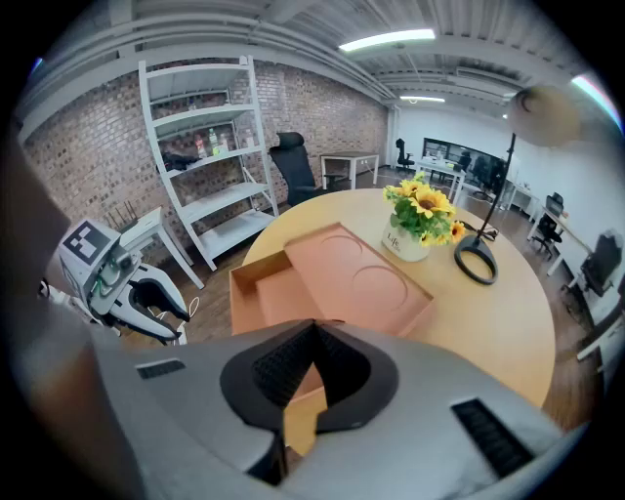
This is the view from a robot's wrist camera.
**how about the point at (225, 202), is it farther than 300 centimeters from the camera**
nope

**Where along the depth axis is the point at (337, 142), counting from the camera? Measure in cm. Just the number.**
225.7

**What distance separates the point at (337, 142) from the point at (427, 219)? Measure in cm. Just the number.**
274.1

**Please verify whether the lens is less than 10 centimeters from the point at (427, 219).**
nope

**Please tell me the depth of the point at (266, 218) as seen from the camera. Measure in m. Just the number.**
1.659

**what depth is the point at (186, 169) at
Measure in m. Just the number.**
0.786

